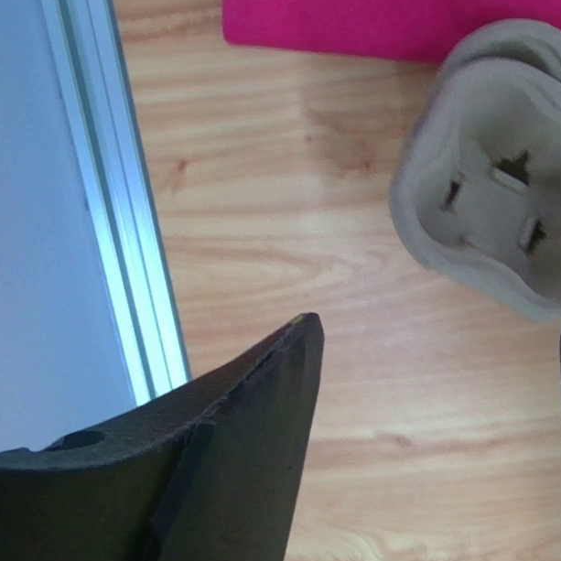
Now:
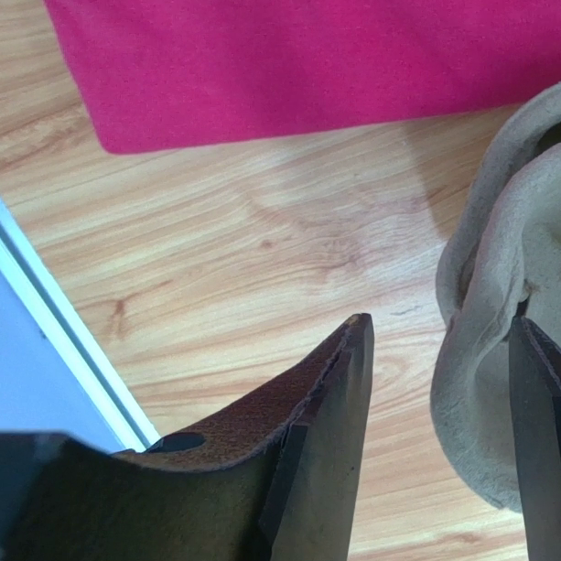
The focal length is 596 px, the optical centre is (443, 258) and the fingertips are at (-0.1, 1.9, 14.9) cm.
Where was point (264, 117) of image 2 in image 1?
[339, 38]
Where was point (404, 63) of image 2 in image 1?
[439, 21]
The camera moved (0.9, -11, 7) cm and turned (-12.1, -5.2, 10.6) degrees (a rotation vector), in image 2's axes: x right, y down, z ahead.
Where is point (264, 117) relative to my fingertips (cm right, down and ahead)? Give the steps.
Match in image 1: (339, 38)
Lens distortion: small
With the camera's turn undone = (339, 38) rotated by (12.1, 5.2, -10.6) degrees = (332, -93)
Parallax in y = -93 − 117 = -210 px
Pixels from centre = -93 − 258 = -351 px
Depth = (focal length × move down − pixels from centre × move ahead) ÷ parallax = (596 × (-11) − (-351) × 7) ÷ (-210) = (-6556 − (-2457)) ÷ (-210) = -4099 ÷ (-210) = 19.5 cm
Right of the camera = (x − centre x) × depth ÷ focal length = (264 − 443) × 19.5 ÷ 596 = -5.9 cm
Down from the camera = (y − centre y) × depth ÷ focal length = (117 − 258) × 19.5 ÷ 596 = -4.6 cm
From the fingertips = (right, down, depth) − fingertips = (-5.9, -4.6, 19.5) − (-0.1, 1.9, 14.9) = (-5.8, -6.5, 4.6) cm
Between the fingers? no
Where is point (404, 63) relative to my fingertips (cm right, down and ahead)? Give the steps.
Match in image 1: (439, 21)
Lens distortion: small
With the camera's turn undone = (439, 21) rotated by (12.1, 5.2, -10.6) degrees = (434, -140)
Parallax in y = -140 − 63 = -203 px
Pixels from centre = -140 − 258 = -398 px
Depth = (focal length × move down − pixels from centre × move ahead) ÷ parallax = (596 × (-11) − (-398) × 7) ÷ (-203) = (-6556 − (-2786)) ÷ (-203) = -3770 ÷ (-203) = 18.6 cm
Right of the camera = (x − centre x) × depth ÷ focal length = (404 − 443) × 18.6 ÷ 596 = -1.2 cm
Down from the camera = (y − centre y) × depth ÷ focal length = (63 − 258) × 18.6 ÷ 596 = -6.1 cm
From the fingertips = (right, down, depth) − fingertips = (-1.2, -6.1, 18.6) − (-0.1, 1.9, 14.9) = (-1.1, -8.0, 3.7) cm
Between the fingers? no
